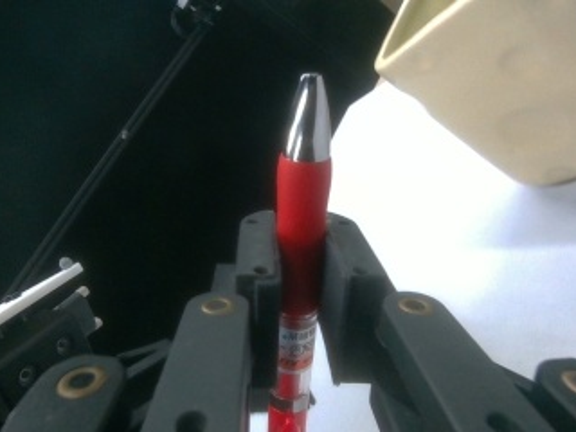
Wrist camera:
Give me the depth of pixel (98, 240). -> 117.6 centimeters from the camera.
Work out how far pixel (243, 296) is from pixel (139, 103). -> 133.4 centimeters
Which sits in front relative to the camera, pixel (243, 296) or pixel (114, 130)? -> Pixel (243, 296) is closer to the camera.
